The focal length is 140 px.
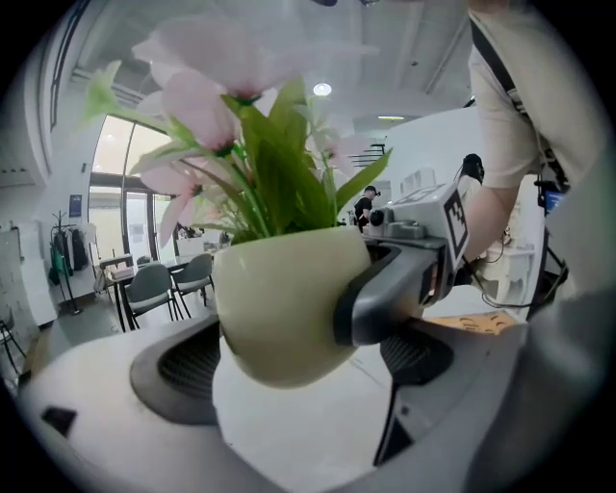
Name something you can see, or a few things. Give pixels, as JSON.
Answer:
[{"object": "pot", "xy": [288, 302]}]

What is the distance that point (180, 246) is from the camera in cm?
148.7

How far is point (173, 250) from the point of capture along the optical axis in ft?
11.15

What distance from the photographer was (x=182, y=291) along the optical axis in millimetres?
1184
